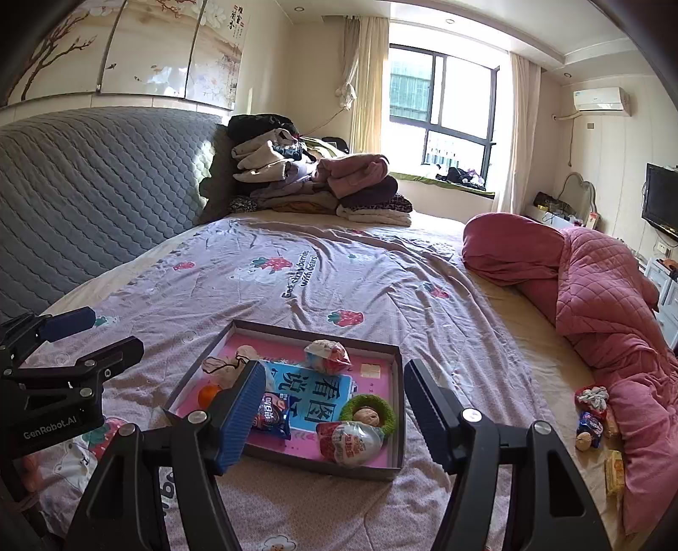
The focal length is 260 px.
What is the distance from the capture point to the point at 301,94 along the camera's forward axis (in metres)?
2.152

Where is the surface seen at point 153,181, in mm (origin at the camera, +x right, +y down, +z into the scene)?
(-713, -448, 756)

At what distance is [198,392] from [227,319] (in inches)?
7.14

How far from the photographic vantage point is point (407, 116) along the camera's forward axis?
2.723m

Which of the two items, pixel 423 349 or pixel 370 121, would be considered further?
pixel 370 121

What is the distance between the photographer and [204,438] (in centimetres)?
6.7

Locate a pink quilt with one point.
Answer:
(593,293)

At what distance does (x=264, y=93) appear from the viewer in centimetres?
178.8

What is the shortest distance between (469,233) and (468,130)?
300.4 cm

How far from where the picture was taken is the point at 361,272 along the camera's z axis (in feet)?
2.324

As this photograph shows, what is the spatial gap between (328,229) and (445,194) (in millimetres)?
2239

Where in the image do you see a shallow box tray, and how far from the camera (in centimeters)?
(396, 384), 37.0 centimeters

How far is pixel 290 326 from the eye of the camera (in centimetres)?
49.8

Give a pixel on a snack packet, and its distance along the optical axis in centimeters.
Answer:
(271,416), 28.6 centimeters

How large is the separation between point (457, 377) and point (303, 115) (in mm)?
2847

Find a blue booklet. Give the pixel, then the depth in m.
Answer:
(312, 392), 0.357 m

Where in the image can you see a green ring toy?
(369,413)

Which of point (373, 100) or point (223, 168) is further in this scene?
point (373, 100)

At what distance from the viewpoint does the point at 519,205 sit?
224.8 centimetres

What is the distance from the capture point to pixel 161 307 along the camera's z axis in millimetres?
486

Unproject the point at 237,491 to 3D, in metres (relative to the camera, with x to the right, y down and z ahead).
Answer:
(-0.109, 0.213, 0.210)

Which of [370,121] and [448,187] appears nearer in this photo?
[370,121]
